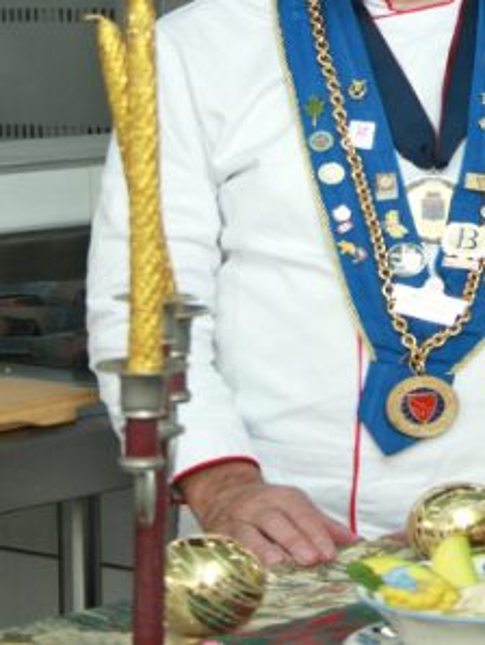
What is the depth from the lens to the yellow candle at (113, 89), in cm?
164.5
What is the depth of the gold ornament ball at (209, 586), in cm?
198.4
